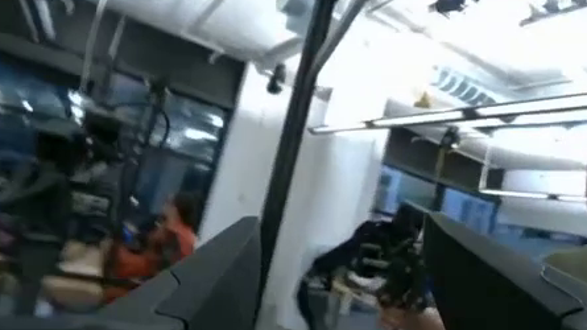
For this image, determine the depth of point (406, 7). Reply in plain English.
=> It's 325 centimetres away.
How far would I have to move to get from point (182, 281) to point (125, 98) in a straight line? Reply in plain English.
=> roughly 472 centimetres
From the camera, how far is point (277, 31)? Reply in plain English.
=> Approximately 424 centimetres.
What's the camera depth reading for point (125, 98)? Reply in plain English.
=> Looks like 441 centimetres.
